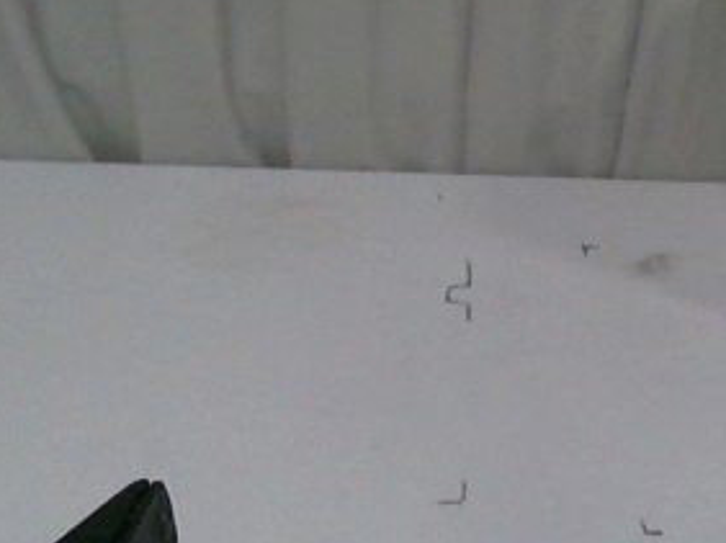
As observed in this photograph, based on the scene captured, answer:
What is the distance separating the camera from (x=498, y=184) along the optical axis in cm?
72.8

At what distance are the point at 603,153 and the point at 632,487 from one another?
0.33 meters

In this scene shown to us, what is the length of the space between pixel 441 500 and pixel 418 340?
126mm

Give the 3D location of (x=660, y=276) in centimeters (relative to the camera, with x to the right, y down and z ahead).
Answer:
(18.3, 0.3, 61.5)

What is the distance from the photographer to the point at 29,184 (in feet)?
2.46

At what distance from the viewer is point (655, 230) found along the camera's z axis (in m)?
0.67

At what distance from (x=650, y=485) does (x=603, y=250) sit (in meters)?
0.21

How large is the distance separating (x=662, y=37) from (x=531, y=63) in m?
0.09

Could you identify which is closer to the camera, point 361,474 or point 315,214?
point 361,474

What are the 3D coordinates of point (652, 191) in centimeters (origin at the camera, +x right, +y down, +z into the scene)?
(20.6, -5.7, 71.2)

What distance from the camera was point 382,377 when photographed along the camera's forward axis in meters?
0.55

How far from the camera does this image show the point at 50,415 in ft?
1.77

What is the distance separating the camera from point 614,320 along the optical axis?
58.0 cm

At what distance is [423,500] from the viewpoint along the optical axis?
468mm

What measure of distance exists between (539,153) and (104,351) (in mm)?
333

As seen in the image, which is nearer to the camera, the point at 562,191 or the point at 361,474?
the point at 361,474

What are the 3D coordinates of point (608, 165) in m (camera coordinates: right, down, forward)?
(0.179, -0.077, 0.732)

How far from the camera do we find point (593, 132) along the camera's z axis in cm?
71.7

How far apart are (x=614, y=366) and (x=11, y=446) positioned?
0.31 m

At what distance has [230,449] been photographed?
1.663 feet
